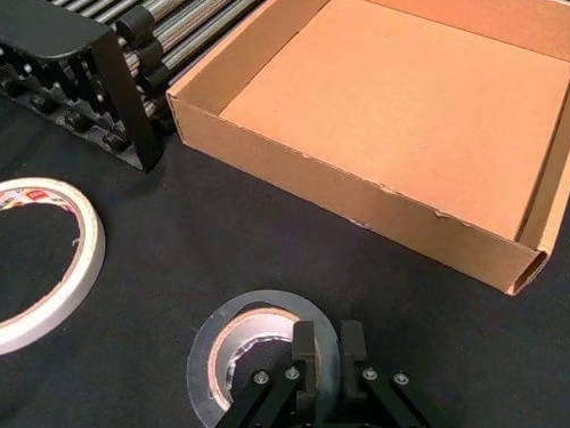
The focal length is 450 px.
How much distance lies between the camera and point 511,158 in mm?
252

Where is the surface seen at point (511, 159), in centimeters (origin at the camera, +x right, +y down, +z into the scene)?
(13.2, -3.2, 25.2)

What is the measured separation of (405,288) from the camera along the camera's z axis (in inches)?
8.32

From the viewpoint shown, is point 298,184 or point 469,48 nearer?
point 298,184

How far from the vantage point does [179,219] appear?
241 mm

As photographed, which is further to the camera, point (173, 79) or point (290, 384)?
point (173, 79)

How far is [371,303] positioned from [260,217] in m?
0.073

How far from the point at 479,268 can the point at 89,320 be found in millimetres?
181

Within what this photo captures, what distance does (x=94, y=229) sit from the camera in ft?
0.746

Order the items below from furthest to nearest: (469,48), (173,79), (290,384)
(469,48) → (173,79) → (290,384)

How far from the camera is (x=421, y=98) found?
284 millimetres

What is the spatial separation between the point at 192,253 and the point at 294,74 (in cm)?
14.7

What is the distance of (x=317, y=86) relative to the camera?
0.295 m

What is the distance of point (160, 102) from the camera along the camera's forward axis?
0.249 metres

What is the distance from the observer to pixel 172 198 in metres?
0.250

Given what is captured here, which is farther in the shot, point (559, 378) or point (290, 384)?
point (559, 378)

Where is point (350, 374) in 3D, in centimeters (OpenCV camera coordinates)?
(2.3, 5.6, 15.8)

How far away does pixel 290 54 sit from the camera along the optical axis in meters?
0.316

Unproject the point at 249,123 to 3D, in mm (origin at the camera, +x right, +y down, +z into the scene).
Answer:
(-22, -56, 279)

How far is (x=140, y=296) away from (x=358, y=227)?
0.112 m

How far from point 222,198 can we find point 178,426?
11.3cm

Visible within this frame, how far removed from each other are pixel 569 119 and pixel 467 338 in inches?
5.53

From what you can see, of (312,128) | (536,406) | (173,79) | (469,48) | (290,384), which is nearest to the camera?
(290,384)
